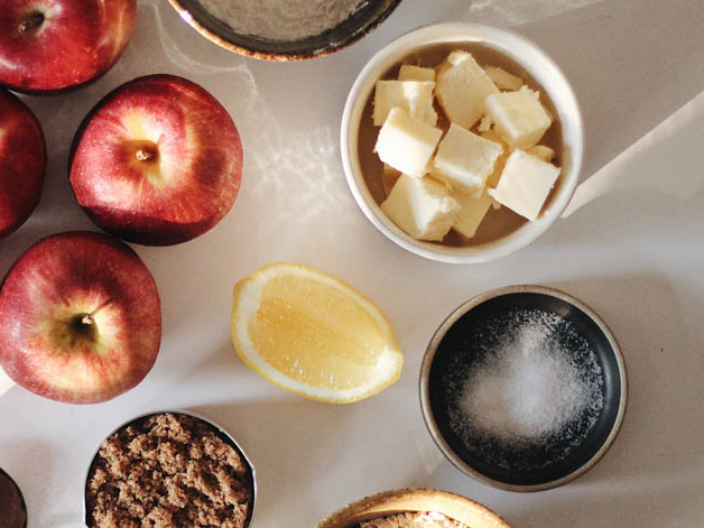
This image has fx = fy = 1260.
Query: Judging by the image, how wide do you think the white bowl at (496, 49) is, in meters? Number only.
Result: 0.100
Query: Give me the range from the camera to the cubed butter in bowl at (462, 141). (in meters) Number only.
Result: 0.514
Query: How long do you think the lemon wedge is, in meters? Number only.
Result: 0.078
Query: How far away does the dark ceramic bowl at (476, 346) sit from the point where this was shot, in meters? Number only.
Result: 0.540
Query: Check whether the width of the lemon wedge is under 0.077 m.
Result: Yes.
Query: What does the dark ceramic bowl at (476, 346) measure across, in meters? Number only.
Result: 0.087
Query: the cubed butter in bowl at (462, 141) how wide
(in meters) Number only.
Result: 0.100
